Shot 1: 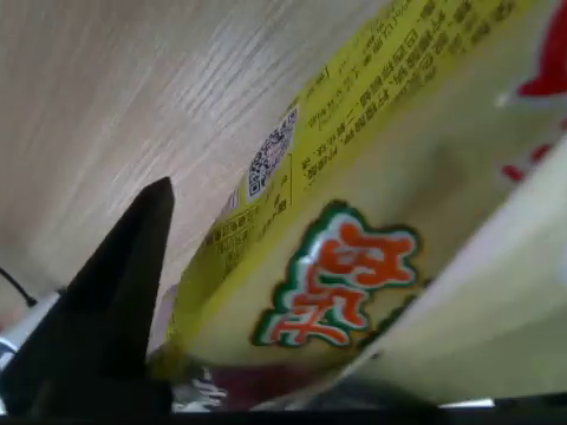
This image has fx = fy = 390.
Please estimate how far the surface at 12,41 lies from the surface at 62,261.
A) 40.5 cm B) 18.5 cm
B
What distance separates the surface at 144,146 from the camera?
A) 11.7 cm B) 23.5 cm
B
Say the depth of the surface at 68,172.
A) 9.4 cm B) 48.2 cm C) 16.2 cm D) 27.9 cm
D
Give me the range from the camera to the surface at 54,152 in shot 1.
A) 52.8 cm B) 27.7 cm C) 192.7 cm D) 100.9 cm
B
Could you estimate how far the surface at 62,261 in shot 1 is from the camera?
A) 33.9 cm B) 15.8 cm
A
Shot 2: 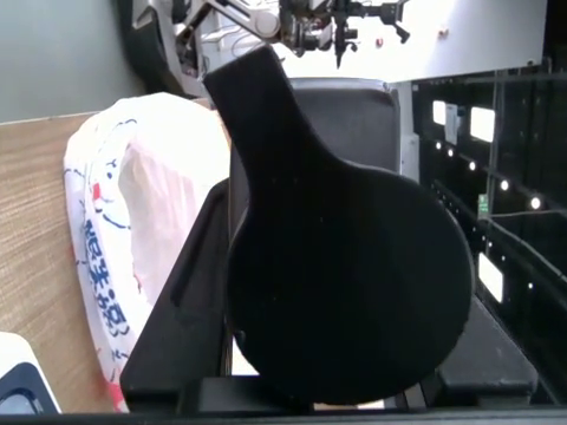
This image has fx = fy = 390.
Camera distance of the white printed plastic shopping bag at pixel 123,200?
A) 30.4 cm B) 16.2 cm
A
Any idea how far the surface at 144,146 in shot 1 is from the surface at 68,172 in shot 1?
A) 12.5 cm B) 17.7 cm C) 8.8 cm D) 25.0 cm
C
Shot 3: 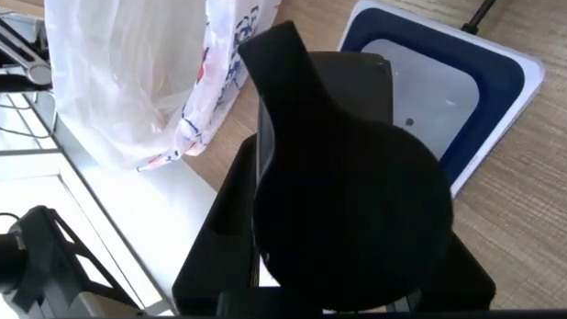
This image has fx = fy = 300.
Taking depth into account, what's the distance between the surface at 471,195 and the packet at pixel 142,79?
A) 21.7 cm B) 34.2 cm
B
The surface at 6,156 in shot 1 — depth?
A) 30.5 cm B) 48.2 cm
A
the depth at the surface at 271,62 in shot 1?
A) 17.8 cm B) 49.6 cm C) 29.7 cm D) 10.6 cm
A
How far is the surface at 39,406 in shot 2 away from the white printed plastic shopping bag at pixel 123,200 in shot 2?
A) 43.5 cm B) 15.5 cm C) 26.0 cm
B
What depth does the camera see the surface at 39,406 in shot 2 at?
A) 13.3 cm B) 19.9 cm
B
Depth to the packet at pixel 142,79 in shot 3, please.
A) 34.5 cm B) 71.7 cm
A
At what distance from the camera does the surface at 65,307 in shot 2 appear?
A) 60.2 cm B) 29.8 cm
B
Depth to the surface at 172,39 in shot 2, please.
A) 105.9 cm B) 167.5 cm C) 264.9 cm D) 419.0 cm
B
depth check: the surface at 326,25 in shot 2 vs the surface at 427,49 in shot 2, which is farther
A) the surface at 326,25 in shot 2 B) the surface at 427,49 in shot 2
B
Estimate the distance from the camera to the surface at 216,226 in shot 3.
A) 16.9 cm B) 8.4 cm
B
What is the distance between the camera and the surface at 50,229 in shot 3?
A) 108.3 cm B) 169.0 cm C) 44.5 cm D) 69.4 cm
C
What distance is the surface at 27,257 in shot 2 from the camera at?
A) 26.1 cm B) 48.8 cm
A
